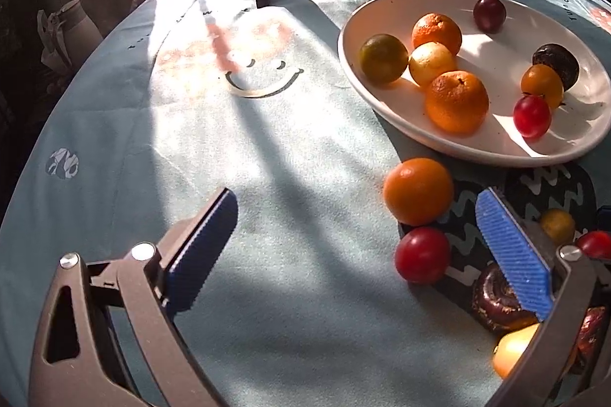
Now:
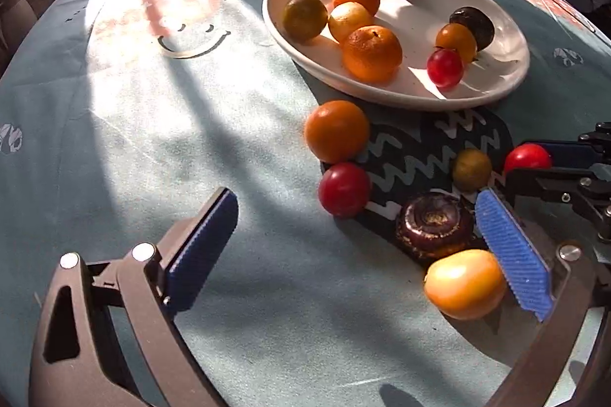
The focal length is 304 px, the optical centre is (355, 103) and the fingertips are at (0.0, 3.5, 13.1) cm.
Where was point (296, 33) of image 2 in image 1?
[374, 77]
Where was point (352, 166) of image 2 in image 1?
[433, 231]
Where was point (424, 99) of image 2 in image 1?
[514, 157]
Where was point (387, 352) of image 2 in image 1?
out of view
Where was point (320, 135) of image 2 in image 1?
[401, 196]
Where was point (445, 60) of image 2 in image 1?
[533, 108]
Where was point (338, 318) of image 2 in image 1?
[399, 385]
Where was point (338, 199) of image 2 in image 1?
[416, 266]
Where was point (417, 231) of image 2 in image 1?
[495, 303]
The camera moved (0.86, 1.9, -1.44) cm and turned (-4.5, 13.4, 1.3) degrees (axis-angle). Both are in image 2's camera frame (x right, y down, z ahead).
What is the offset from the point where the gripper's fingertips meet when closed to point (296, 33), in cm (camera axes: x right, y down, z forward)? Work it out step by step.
Same point in image 1: (374, 77)
Lens distortion: too large to triangulate
Depth ≈ 24.1 cm
Right of the camera ≈ -4.9 cm
Down from the camera ≈ -5.7 cm
From the fingertips = (right, down, depth) - fingertips = (-4.9, -5.7, 24.1) - (0.0, 3.5, 13.1) = (-4.9, -9.2, 11.0) cm
Would the fingertips close on that exact spot? no
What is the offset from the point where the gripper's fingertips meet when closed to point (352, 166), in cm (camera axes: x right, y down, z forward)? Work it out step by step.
Same point in image 1: (433, 231)
Lens distortion: too large to triangulate
Depth ≈ 16.5 cm
Right of the camera = (x - centre x) * depth / focal length = (352 - 355) * 16.5 / 304 = -0.2 cm
Down from the camera = (y - centre y) * depth / focal length = (166 - 103) * 16.5 / 304 = 3.4 cm
From the fingertips = (right, down, depth) - fingertips = (-0.2, 3.4, 16.5) - (0.0, 3.5, 13.1) = (-0.2, -0.1, 3.4) cm
Would the fingertips close on that exact spot? no
